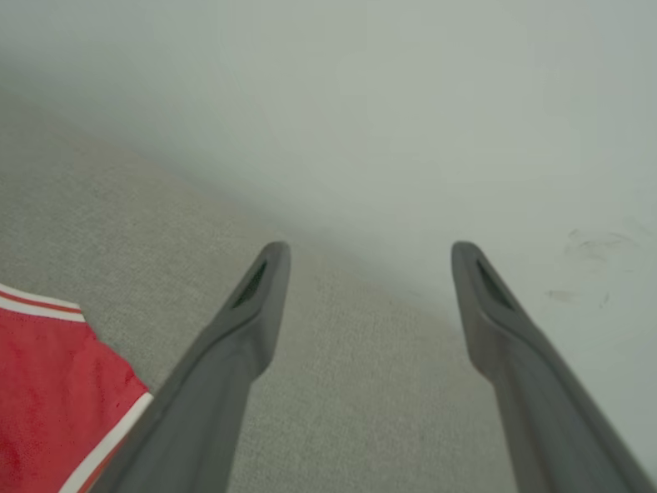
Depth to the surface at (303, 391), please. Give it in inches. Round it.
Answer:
13
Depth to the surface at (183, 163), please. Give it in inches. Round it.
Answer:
25
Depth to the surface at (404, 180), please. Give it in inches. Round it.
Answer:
21
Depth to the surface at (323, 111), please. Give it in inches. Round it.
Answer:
21
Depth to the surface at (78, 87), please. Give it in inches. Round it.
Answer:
25
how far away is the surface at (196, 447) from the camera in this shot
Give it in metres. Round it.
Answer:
0.07
